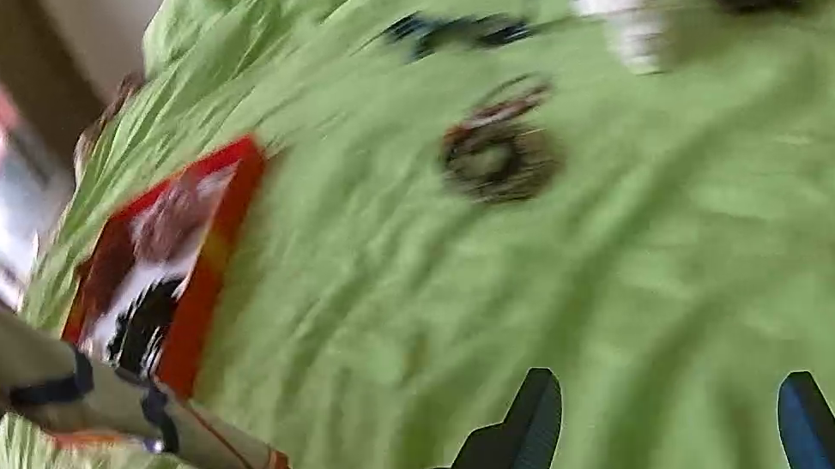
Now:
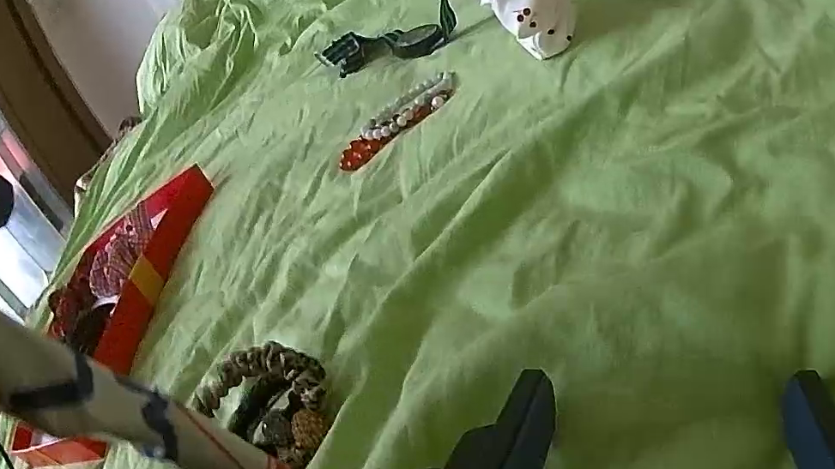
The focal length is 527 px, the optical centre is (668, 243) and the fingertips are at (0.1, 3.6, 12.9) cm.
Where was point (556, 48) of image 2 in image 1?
[661, 66]
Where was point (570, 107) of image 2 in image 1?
[694, 126]
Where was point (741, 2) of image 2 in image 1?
[810, 43]
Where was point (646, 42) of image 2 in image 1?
[737, 69]
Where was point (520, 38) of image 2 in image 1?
[634, 55]
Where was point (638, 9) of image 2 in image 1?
[717, 33]
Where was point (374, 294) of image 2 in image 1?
[538, 276]
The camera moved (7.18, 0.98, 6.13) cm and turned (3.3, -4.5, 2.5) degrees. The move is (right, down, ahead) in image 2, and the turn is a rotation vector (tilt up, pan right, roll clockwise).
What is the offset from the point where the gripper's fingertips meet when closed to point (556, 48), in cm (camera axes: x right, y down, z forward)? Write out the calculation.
Same point in image 1: (661, 66)
Lens distortion: small
With the camera's turn undone = (661, 66) rotated by (-3.3, 4.5, -2.5) degrees = (695, 99)
Shift in x = 695 - 556 = 139 px
Pixels from centre = 695 - 668 = 27 px
Depth = (focal length * move right - pixels from centre * move ahead) / shift = (527 * 7.18 - 27 * 6.13) / 139 = (3783.86 - 165.51) / 139 = 3618.35 / 139 = 26.0 cm
Right of the camera ~ -5.9 cm
Down from the camera ~ -10.3 cm
Offset = (right, down, depth) - fingertips = (-5.9, -10.3, 26.0) - (0.1, 3.6, 12.9) = (-6.0, -13.9, 13.1) cm
Between the fingers? no
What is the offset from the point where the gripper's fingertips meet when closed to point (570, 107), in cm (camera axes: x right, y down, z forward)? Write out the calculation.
Same point in image 1: (694, 126)
Lens distortion: small
With the camera's turn undone = (694, 126) rotated by (-3.3, 4.5, -2.5) degrees = (731, 155)
Shift in x = 731 - 570 = 161 px
Pixels from centre = 731 - 668 = 63 px
Depth = (focal length * move right - pixels from centre * move ahead) / shift = (527 * 7.18 - 63 * 6.13) / 161 = (3783.86 - 386.19) / 161 = 3397.67 / 161 = 21.1 cm
Right of the camera ~ -4.1 cm
Down from the camera ~ -5.7 cm
Offset = (right, down, depth) - fingertips = (-4.1, -5.7, 21.1) - (0.1, 3.6, 12.9) = (-4.2, -9.3, 8.2) cm
Between the fingers? no
